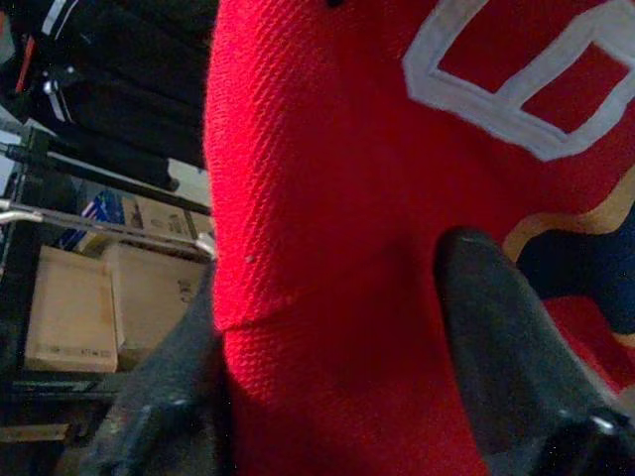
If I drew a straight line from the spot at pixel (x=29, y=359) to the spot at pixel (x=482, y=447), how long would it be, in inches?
The distance is about 43.1 in.
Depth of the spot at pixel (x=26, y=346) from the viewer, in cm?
Maybe 90.6 cm.
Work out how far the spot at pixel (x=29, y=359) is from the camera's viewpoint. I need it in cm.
I'd say 89.7 cm.
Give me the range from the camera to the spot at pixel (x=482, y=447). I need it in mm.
Approximately 67 mm.
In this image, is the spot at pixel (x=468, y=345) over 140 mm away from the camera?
no
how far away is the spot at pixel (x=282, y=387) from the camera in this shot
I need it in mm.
I'd say 63 mm.
